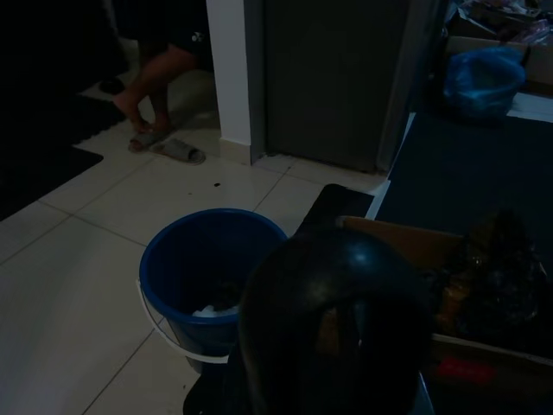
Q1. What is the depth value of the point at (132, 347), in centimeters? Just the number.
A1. 83.6

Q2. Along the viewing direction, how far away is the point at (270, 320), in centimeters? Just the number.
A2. 8.2

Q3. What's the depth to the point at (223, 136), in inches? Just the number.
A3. 55.5

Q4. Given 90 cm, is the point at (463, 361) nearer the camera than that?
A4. yes

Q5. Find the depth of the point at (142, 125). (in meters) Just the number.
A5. 1.532

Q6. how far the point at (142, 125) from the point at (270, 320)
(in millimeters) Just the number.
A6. 1615

